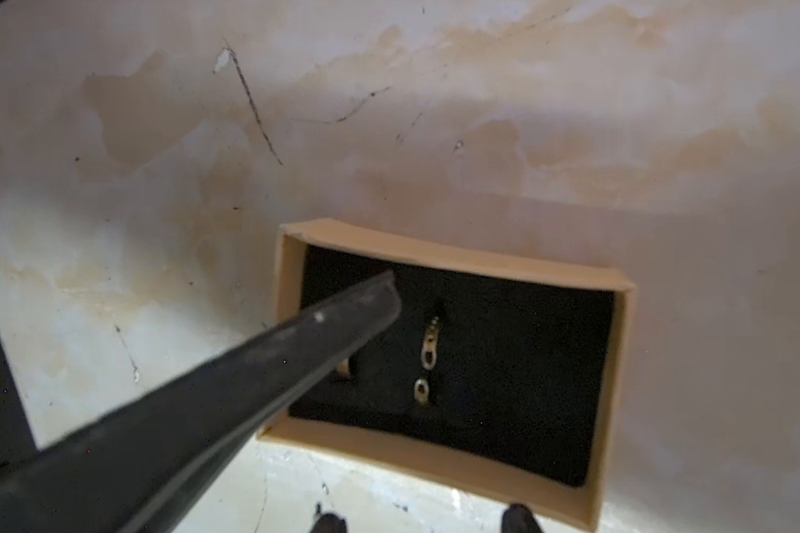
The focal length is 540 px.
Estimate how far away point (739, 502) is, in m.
0.13
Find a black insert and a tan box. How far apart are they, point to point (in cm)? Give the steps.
Black insert: at (516, 381), depth ~ 12.5 cm
Tan box: at (420, 458), depth ~ 12.3 cm
Offset in the image plane ~ 2.7 cm
Depth offset = 12.5 - 12.3 = 0.2 cm
Total distance = sqrt(offset in the image plane**2 + depth offset**2) = sqrt(2.7**2 + 0.2**2) = 2.7 cm
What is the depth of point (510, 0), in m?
0.14
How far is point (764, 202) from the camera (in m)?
0.12
